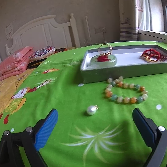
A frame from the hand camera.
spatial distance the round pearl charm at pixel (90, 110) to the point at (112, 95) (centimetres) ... 5
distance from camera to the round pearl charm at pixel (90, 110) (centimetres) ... 13
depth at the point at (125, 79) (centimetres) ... 19
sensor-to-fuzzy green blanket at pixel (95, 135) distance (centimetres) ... 11
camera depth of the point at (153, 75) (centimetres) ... 18
